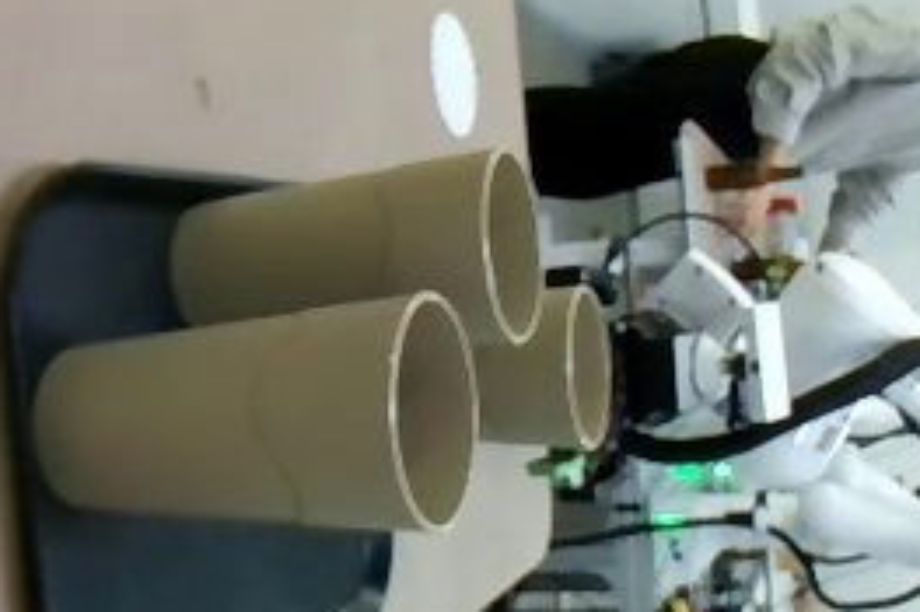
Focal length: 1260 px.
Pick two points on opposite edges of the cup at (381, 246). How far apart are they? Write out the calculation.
Actual size ≈ 17.0 cm
Edges: (173, 246), (536, 246)
Size in pixels = 536 - 173 = 363 px
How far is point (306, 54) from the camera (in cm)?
71.9
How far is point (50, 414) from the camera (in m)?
0.474
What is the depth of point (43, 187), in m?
0.478
